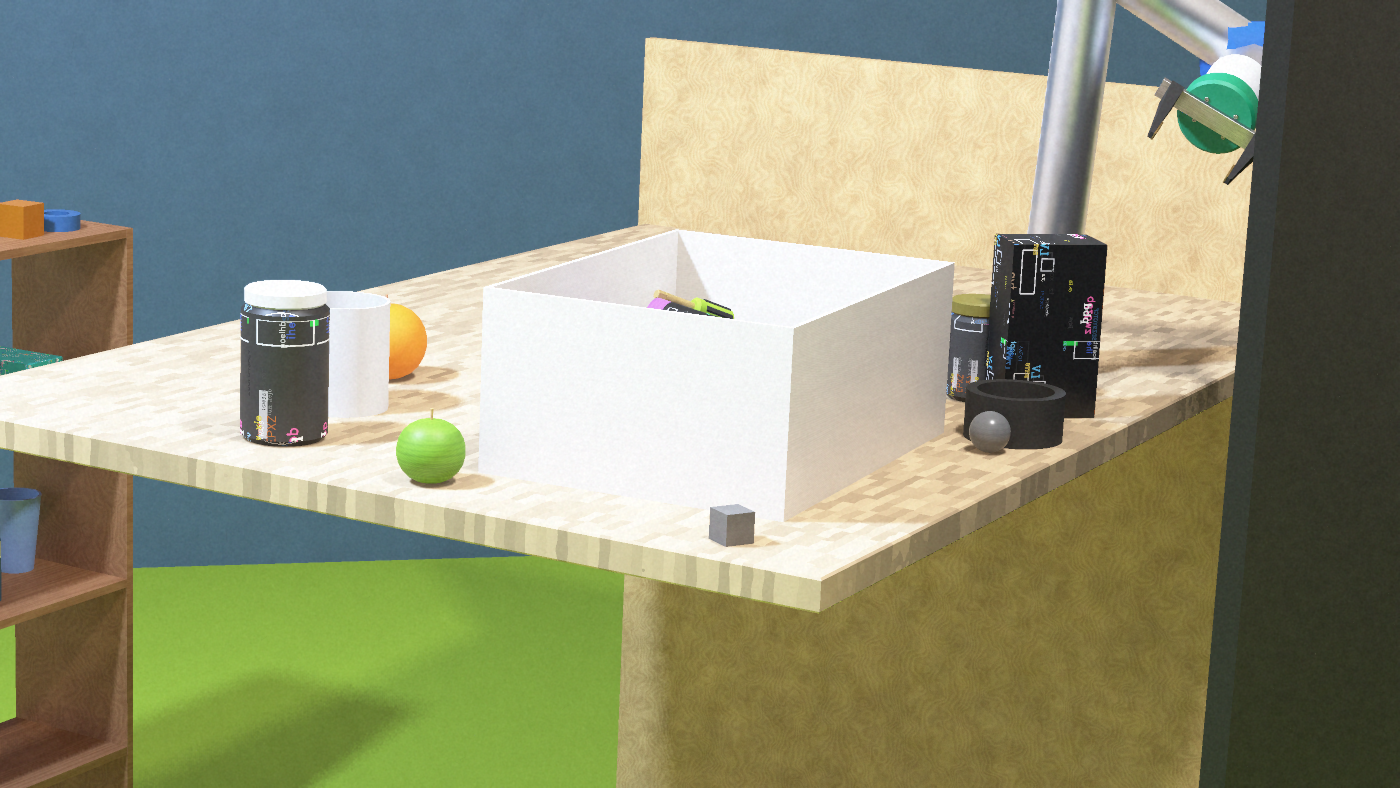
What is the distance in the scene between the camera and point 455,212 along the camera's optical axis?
534.0 cm

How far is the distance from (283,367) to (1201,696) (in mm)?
1549

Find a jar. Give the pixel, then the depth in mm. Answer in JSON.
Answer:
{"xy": [284, 363], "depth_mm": 2591}

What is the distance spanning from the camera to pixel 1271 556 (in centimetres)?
213.7

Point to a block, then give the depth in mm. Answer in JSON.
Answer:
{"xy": [731, 525], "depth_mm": 2344}

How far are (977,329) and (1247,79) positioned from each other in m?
0.376

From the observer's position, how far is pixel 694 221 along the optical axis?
12.853 ft

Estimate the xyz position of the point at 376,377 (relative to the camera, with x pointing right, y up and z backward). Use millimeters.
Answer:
(-314, 16, -2746)

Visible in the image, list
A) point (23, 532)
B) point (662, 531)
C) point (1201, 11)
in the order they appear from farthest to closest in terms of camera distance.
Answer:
1. point (23, 532)
2. point (1201, 11)
3. point (662, 531)

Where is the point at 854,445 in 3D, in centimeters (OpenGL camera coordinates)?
(14.0, -4.7, -256.4)

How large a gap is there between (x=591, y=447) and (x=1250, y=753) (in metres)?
0.656

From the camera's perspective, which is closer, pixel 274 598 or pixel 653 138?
pixel 653 138

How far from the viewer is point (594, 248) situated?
3739mm

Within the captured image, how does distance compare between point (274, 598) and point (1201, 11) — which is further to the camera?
point (274, 598)

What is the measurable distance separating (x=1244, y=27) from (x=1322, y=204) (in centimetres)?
89.9

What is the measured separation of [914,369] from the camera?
268.4 centimetres

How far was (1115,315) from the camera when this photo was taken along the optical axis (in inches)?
135.21

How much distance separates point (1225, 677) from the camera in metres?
2.101

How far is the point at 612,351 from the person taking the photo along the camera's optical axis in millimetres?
2471
